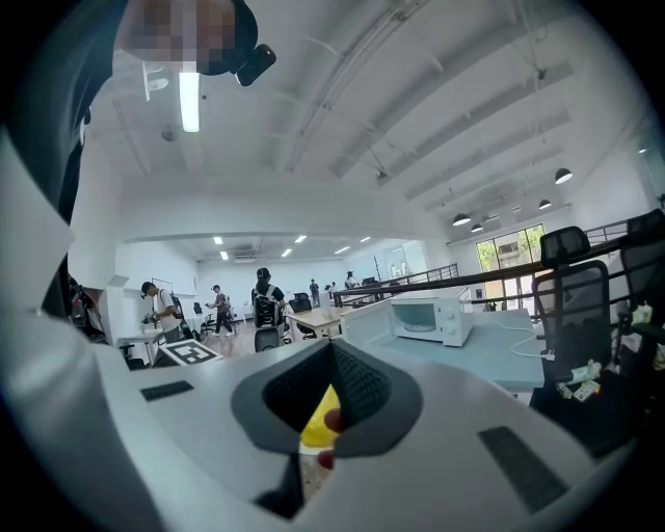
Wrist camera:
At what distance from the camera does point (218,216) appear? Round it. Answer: 211 cm
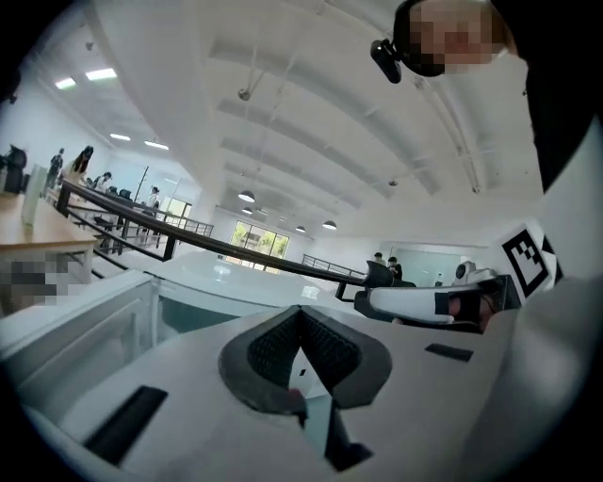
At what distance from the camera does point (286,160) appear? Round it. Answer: 423 cm
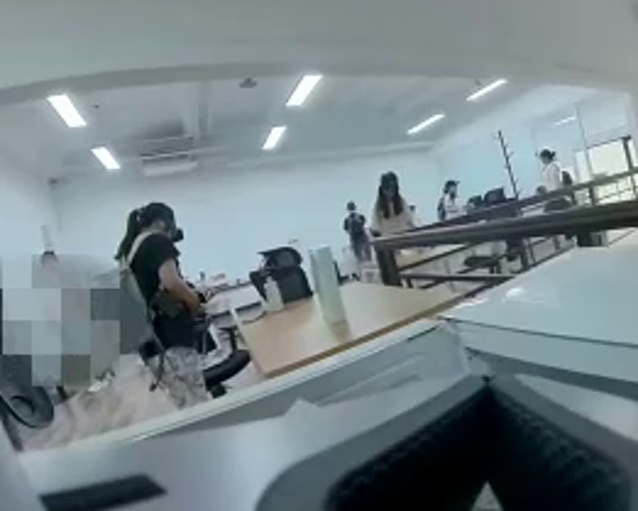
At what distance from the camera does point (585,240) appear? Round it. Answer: 91 cm
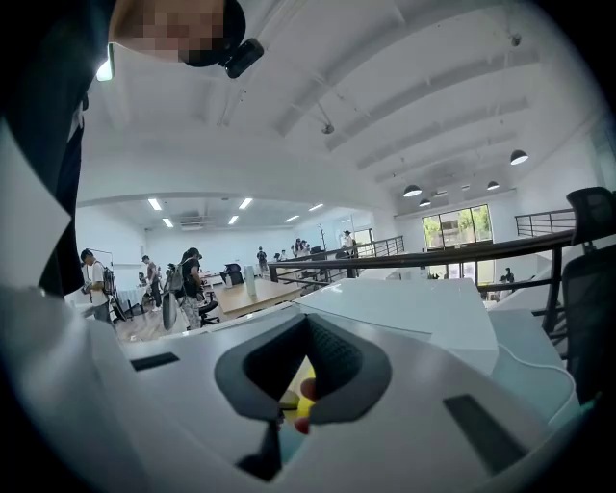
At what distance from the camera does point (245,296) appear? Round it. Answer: 145 cm
